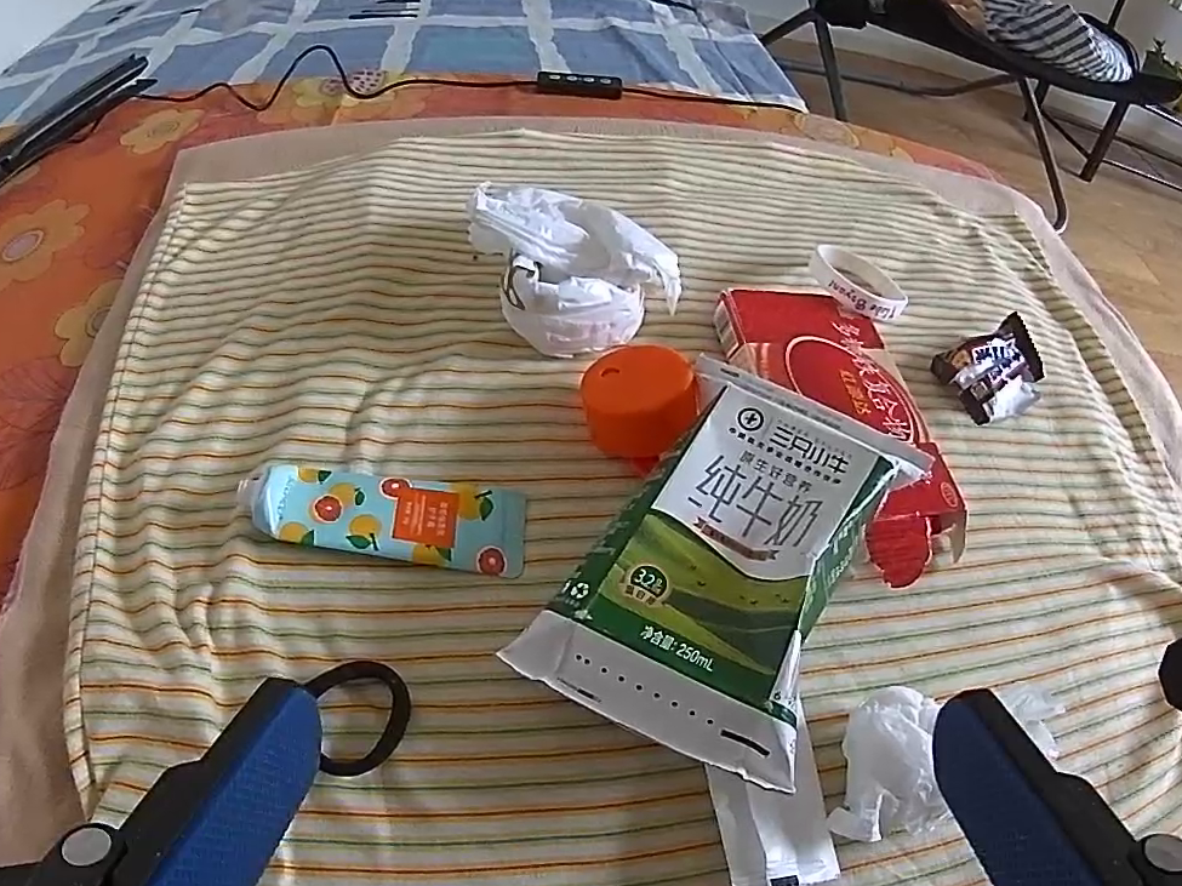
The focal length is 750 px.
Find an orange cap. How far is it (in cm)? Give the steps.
Location: (640, 389)
Edges: (586, 417), (698, 389)
Apparent size = sqrt((698 - 586)**2 + (417 - 389)**2) = 115 px
Actual size ~ 4.5 cm
Distance from the camera = focal length * actual size / apparent size = 750 * 4.5 / 115 = 29.3 cm
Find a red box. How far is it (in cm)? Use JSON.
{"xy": [795, 339], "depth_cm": 33.6}
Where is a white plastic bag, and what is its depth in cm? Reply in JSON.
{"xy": [580, 269], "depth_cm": 31.4}
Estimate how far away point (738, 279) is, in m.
0.39
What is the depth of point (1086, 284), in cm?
50.5
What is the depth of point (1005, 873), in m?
0.08
